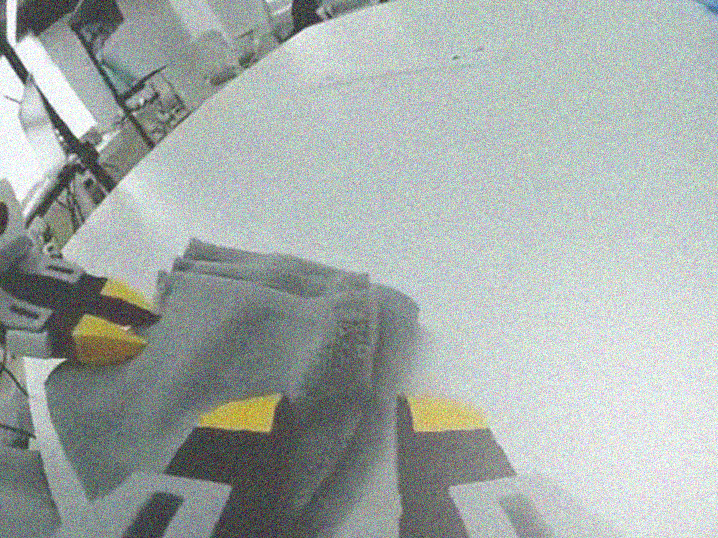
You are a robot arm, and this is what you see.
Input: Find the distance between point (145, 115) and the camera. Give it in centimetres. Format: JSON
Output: {"value_cm": 187.3}
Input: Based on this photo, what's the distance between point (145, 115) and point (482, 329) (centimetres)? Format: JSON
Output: {"value_cm": 249.5}
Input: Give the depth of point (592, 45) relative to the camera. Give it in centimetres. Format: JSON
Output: {"value_cm": 26.6}
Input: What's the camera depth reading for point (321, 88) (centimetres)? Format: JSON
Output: {"value_cm": 44.6}
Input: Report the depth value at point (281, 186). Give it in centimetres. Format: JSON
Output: {"value_cm": 30.3}
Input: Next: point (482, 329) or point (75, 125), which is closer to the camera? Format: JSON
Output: {"value": "point (482, 329)"}
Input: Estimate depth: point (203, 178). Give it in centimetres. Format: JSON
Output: {"value_cm": 40.6}
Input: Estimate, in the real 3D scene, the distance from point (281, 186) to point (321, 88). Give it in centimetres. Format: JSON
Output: {"value_cm": 23.0}
